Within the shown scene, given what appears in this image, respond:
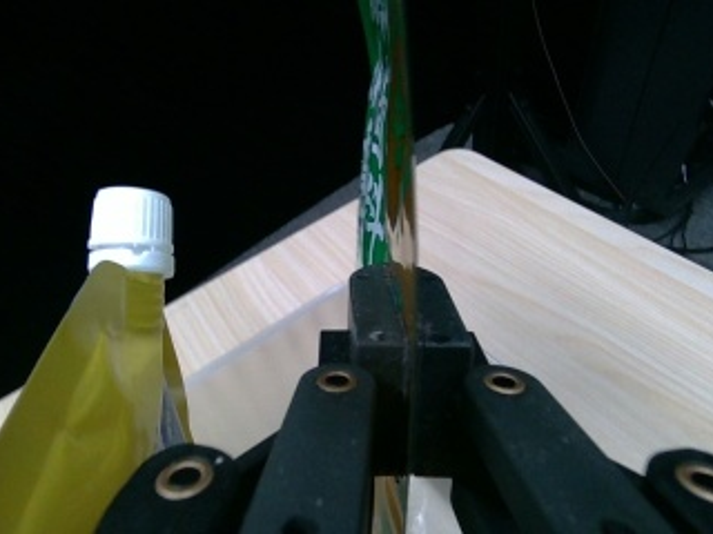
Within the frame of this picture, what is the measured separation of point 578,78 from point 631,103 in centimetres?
13.5

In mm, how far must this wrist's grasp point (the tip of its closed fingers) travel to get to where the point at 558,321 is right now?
239

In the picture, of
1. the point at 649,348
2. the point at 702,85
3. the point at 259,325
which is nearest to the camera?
the point at 649,348

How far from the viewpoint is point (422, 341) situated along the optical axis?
7.5 cm

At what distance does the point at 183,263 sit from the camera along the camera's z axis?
3.119 ft

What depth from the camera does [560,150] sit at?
1.306 meters

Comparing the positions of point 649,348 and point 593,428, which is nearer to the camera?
point 593,428

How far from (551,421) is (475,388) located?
0.011m

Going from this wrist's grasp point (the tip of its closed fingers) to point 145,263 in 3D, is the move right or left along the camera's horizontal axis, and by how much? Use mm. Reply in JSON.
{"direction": "left", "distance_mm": 58}

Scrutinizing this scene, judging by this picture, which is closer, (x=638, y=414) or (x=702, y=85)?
(x=638, y=414)

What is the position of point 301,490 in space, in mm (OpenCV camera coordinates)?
(-6, 24, 52)

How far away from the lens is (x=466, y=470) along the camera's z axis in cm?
7.3

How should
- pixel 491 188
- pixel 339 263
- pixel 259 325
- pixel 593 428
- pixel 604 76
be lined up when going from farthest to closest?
1. pixel 604 76
2. pixel 491 188
3. pixel 339 263
4. pixel 259 325
5. pixel 593 428

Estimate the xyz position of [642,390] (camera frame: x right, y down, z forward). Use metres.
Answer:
(0.161, 0.070, 0.275)

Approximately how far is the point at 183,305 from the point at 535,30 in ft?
3.629

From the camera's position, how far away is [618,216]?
129.5cm

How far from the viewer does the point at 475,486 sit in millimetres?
71

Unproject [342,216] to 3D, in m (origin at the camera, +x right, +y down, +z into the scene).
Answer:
(-0.013, -0.043, 0.416)

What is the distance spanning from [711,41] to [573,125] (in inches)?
12.76

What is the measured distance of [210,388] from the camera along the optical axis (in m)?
0.215

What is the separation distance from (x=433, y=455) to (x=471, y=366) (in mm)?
16

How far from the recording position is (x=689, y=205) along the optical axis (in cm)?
130.0

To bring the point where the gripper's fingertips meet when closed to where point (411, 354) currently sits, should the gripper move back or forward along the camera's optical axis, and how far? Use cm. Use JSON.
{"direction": "back", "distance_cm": 3.6}

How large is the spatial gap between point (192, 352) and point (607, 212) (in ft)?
4.149

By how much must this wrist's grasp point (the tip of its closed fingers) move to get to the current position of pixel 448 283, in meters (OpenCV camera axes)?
(0.061, 0.005, 0.238)

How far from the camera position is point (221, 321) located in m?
0.349

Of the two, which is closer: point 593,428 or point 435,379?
point 435,379
